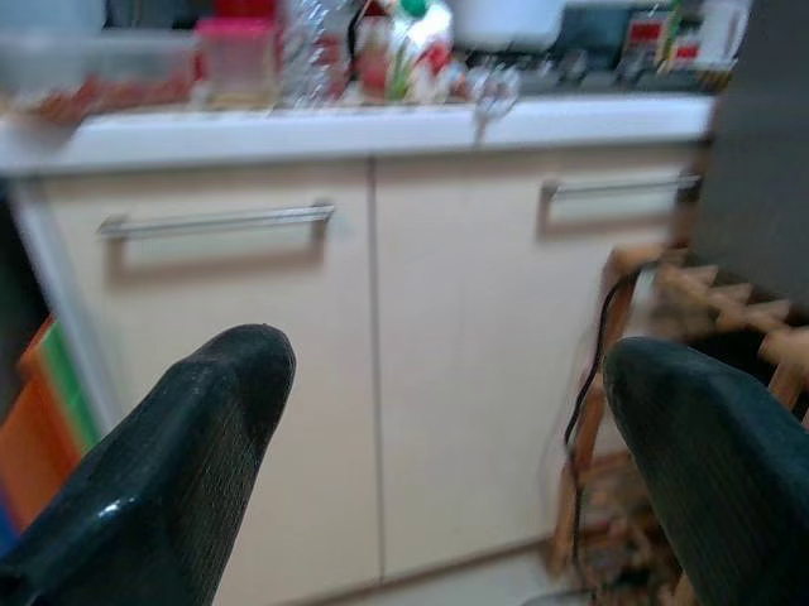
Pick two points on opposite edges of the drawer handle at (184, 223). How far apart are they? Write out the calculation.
Actual size ≈ 21.3 cm
Edge pixels: (97, 229), (333, 214)
Apparent size = √((333 - 97)² + (229 - 214)²) = 236 px
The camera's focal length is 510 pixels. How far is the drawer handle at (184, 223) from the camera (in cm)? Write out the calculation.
Distance from the camera = focal length × actual size / apparent size = 510 × 21.3 / 236 = 46.0 cm
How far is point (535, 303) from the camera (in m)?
0.624
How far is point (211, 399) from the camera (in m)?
0.070
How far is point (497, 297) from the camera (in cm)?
60.5
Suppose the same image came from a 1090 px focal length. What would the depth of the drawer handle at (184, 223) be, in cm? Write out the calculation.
Distance from the camera = focal length × actual size / apparent size = 1090 × 21.3 / 236 = 98.4 cm
